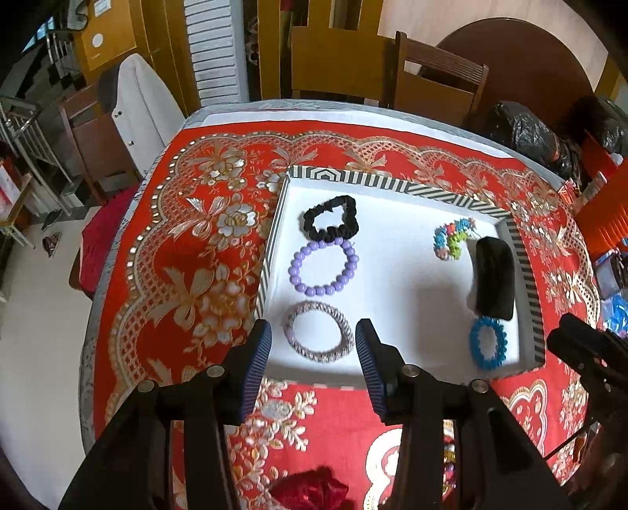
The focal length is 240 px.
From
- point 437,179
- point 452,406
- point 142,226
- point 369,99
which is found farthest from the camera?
point 369,99

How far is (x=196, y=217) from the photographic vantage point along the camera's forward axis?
0.269 metres

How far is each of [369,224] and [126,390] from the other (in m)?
0.332

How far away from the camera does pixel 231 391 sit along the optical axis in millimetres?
70

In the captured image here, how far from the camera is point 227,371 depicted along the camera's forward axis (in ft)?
0.250

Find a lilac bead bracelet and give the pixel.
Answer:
(322, 268)

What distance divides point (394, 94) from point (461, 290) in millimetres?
735

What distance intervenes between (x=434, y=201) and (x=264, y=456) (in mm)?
346

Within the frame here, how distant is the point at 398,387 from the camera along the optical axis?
72 millimetres

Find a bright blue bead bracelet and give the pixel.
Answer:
[487,343]

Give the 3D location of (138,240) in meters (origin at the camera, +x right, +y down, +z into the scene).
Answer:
(-0.225, -0.029, 0.248)

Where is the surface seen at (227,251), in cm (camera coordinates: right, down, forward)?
(-9.4, -1.3, 25.0)

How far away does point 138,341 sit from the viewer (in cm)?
19.5

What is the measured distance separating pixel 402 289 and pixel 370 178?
0.440 ft

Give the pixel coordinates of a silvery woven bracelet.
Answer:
[318,332]

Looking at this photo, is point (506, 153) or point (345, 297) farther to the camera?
point (506, 153)

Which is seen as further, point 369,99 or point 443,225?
point 369,99

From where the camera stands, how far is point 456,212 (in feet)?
0.958

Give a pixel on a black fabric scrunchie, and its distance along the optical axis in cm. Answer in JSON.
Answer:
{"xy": [331, 218], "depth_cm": 27.4}

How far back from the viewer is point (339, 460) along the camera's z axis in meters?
0.161

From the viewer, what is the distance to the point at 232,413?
6.4cm

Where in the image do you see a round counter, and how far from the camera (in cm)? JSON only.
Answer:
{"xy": [129, 251], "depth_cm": 24.0}

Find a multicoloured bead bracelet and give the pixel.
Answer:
[452, 238]
